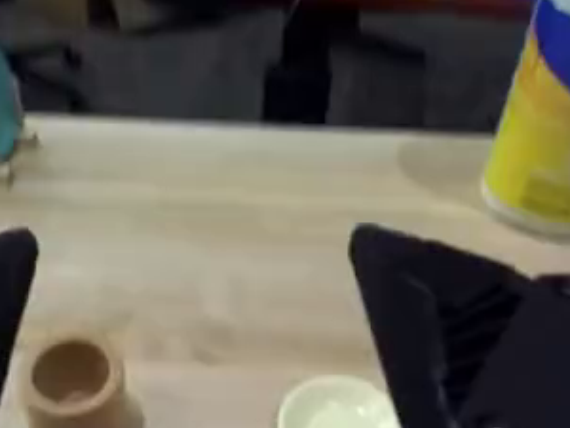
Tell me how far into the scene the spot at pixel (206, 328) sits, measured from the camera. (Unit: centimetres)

49.2

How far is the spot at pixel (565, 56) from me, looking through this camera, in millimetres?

527

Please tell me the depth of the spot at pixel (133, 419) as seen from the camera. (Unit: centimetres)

40.6

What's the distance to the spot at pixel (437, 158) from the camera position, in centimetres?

69.9

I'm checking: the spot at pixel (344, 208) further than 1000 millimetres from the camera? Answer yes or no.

No.

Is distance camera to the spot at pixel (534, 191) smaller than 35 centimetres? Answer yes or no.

No.

